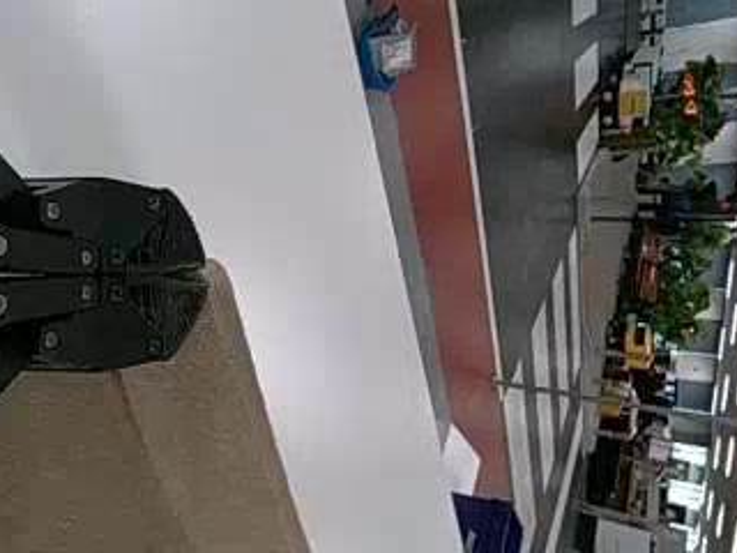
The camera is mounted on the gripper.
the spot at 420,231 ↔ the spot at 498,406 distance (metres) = 1.99
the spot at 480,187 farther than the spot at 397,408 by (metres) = 2.63
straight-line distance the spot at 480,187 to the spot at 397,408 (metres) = 2.82
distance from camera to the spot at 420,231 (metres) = 2.52
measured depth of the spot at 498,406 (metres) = 3.88
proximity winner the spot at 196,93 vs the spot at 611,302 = spot at 196,93
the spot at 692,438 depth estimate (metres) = 9.66
